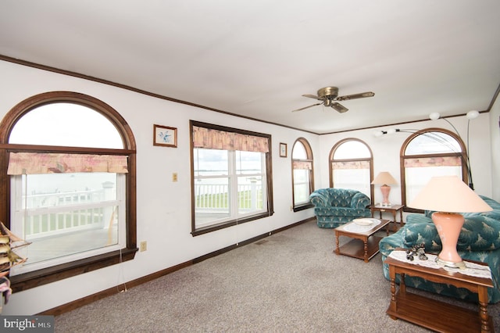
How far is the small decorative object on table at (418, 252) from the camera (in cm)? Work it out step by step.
Edge pixels: (406, 257), (427, 257)
Real size ~ 19.5 cm
Size in the image = 427 - 406 = 21 px
Focal length ~ 230 px
Depth = focal length * real size / size in the image = 230 * 19.5 / 21 = 213.6 cm
